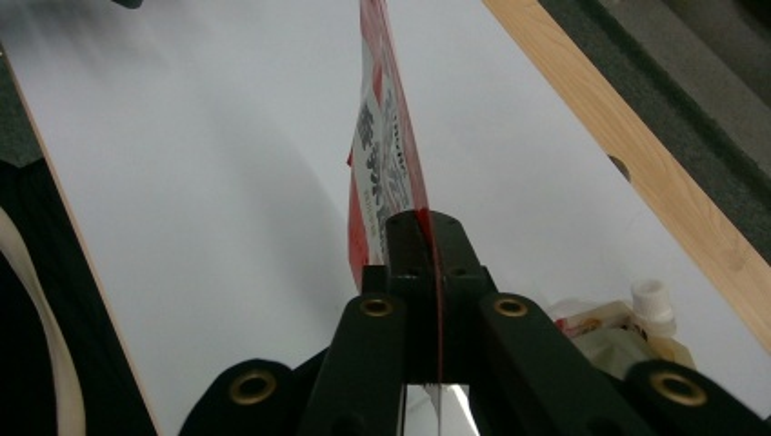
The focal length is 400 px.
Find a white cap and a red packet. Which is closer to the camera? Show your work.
White cap: at (651, 306), depth ≈ 20.9 cm
Red packet: at (386, 177), depth ≈ 15.2 cm
Comparison: 15.2 < 20.9
Answer: red packet
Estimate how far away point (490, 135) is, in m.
0.42
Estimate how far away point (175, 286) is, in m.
0.34
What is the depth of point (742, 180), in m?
1.16
